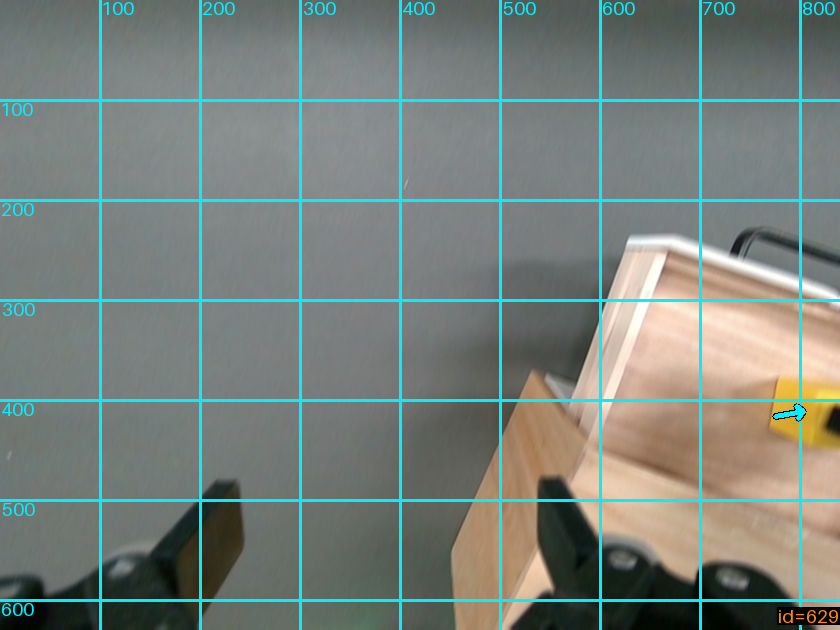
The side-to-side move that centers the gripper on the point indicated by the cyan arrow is 33.0 cm right.
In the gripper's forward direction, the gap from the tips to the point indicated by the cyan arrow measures 25.9 cm.
